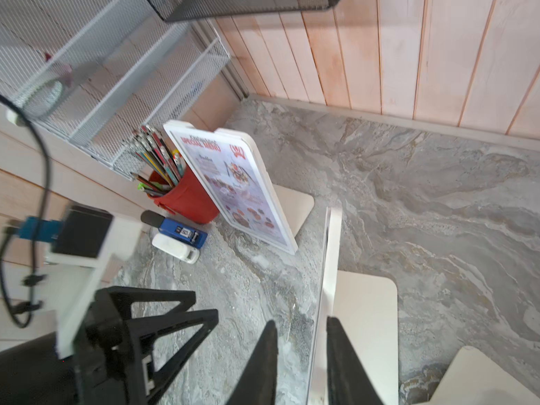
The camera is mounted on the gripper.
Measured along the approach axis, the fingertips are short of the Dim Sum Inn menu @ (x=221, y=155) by 224 mm.
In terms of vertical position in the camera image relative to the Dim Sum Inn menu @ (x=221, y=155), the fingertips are further down.
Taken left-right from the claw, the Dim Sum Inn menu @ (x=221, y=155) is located 111 mm left.
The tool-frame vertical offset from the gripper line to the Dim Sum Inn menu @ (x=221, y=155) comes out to 3 mm up.
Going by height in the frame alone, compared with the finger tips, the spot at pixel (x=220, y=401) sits lower.
